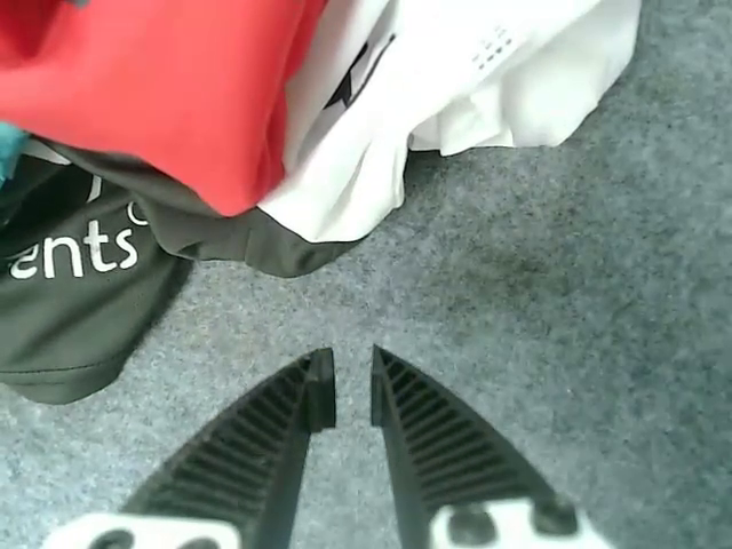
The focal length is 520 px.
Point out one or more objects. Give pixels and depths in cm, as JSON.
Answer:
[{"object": "black shirt", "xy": [80, 287], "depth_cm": 17.7}]

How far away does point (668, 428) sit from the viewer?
0.203 meters

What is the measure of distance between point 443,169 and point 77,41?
0.131 meters

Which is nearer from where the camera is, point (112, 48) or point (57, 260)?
point (112, 48)

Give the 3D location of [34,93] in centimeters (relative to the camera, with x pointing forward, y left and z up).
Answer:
(10.6, 6.8, 3.8)

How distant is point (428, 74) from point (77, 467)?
20.8cm

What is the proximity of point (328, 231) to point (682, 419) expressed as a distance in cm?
15.8

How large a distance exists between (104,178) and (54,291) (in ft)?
0.148

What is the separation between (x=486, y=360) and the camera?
20.4 cm

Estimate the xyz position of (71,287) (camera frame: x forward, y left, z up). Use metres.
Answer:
(0.176, 0.100, -0.004)

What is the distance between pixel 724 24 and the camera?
7.55 inches

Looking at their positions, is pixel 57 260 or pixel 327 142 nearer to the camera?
pixel 327 142

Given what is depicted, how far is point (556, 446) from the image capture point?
20.5cm

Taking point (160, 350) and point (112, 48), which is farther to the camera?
point (160, 350)

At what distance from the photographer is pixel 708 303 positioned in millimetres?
199

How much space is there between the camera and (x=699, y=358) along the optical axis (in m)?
0.201

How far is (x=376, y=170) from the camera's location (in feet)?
0.474

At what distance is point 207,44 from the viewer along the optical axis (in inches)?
3.79
